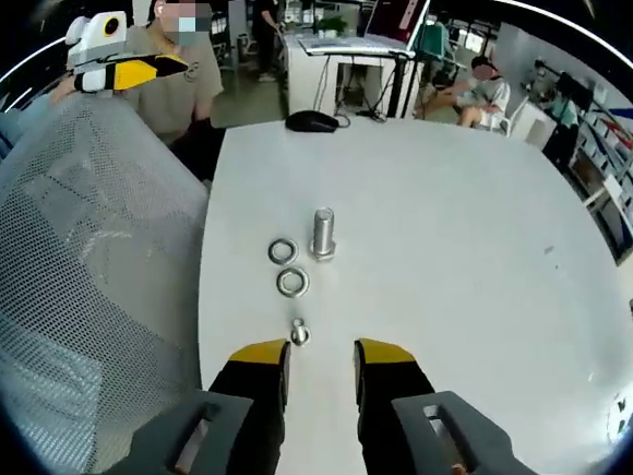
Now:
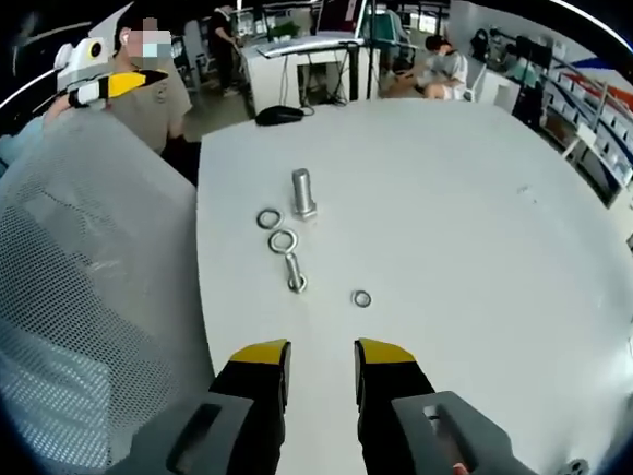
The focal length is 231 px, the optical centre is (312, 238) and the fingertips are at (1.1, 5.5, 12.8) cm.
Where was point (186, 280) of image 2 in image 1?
[185, 296]
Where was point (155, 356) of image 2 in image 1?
[149, 357]
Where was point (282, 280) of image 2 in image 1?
[286, 324]
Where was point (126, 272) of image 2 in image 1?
[126, 276]
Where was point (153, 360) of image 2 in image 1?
[147, 361]
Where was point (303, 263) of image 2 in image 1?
[311, 312]
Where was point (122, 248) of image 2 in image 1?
[125, 249]
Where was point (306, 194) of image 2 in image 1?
[326, 237]
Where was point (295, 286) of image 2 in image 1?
[298, 338]
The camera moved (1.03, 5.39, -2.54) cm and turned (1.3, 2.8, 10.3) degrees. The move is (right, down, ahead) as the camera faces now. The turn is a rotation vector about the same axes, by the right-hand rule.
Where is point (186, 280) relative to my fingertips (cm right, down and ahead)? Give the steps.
In image 1: (185, 296)
Lens distortion: too large to triangulate
Depth by eye ≈ 27.7 cm
Right of the camera ≈ -17.1 cm
Down from the camera ≈ 5.7 cm
Offset = (right, down, depth) − fingertips = (-17.1, 5.7, 27.7) − (1.1, 5.5, 12.8) = (-18.2, 0.2, 14.9) cm
Between the fingers? no
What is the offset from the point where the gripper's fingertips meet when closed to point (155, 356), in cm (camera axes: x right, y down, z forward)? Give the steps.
In image 1: (149, 357)
Lens distortion: too large to triangulate
Depth by eye ≈ 16.9 cm
Right of the camera ≈ -15.7 cm
Down from the camera ≈ 11.9 cm
Offset = (right, down, depth) − fingertips = (-15.7, 11.9, 16.9) − (1.1, 5.5, 12.8) = (-16.8, 6.4, 4.1) cm
Between the fingers? no
